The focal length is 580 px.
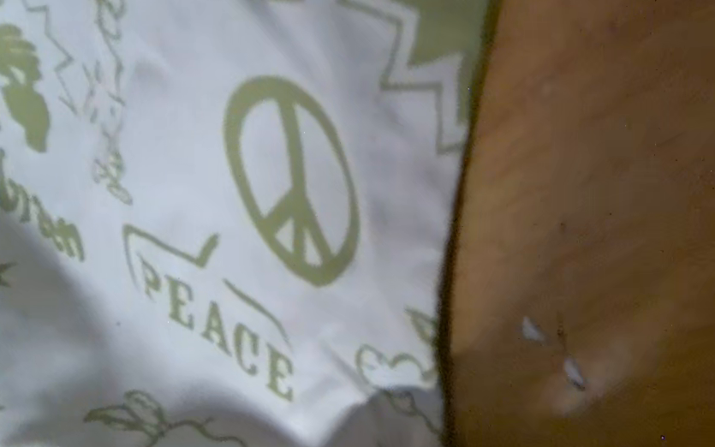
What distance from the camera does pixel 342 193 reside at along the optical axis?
0.083 meters

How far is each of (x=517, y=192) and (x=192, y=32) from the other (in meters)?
0.051

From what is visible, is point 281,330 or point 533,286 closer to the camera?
point 533,286

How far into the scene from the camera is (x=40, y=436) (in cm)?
13.6

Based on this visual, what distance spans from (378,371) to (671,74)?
0.057 metres

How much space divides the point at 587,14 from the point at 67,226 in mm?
109

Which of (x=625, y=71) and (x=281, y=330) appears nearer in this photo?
(x=625, y=71)

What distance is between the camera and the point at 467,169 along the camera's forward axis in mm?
75

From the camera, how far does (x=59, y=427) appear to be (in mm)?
135

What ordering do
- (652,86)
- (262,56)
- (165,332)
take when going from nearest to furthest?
(652,86)
(262,56)
(165,332)

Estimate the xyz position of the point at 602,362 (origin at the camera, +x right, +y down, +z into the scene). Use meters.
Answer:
(0.032, 0.017, 0.069)

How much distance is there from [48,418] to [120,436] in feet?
0.059

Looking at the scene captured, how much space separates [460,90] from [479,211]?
1.5cm

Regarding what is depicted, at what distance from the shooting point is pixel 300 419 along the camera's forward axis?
101 mm

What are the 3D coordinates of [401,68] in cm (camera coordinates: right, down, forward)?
(0.6, -1.8, 7.3)

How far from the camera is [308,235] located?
0.088m

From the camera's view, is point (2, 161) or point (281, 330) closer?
point (281, 330)

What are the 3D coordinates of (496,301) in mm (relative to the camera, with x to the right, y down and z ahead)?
(20, 10, 77)

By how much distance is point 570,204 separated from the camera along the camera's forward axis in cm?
6.7

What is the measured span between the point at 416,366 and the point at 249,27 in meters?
0.050

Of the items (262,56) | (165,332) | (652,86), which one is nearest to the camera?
(652,86)

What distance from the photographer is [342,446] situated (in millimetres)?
95

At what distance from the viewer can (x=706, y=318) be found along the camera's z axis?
5.9 centimetres
